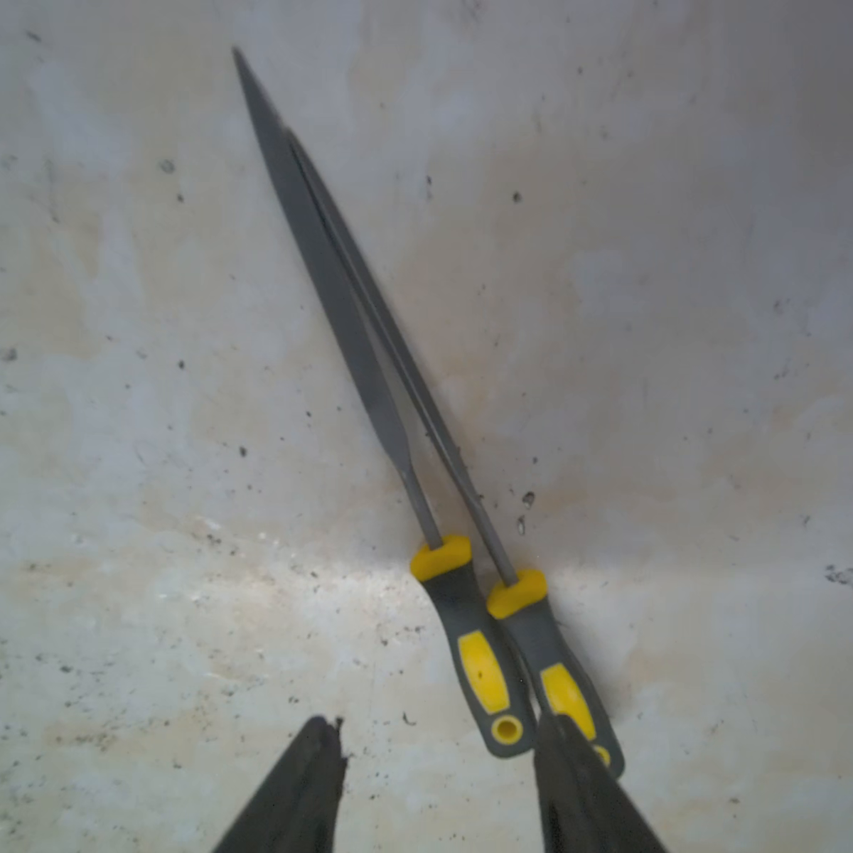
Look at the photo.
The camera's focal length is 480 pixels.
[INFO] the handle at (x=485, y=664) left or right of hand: Right.
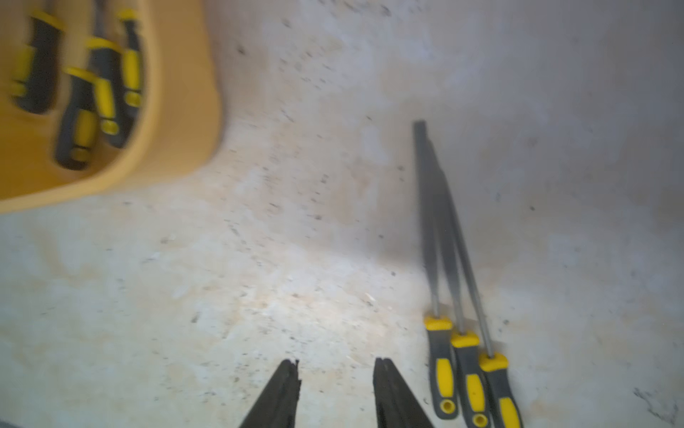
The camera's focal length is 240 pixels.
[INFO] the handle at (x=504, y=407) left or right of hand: Right.
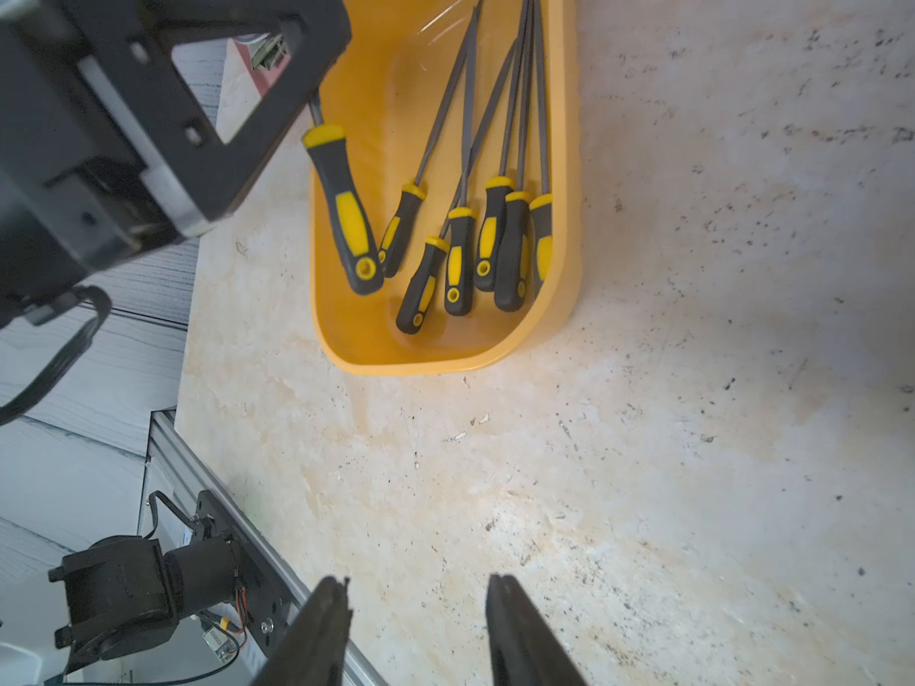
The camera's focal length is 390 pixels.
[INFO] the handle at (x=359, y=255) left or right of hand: Left.
